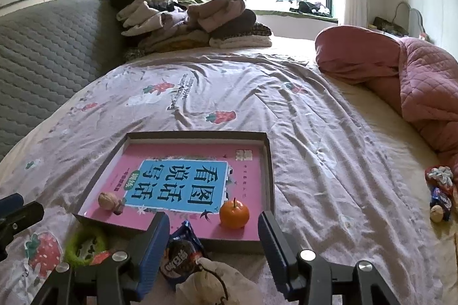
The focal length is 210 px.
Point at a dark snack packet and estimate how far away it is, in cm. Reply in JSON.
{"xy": [182, 258], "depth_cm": 20.1}
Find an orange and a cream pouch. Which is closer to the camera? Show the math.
Orange: at (234, 213), depth ≈ 24.8 cm
Cream pouch: at (217, 296), depth ≈ 17.0 cm
Depths: 17.0 < 24.8
Answer: cream pouch
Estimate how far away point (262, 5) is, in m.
2.275
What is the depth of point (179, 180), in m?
0.339
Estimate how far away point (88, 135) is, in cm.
48.4
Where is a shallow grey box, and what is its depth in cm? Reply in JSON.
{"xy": [268, 163], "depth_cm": 33.1}
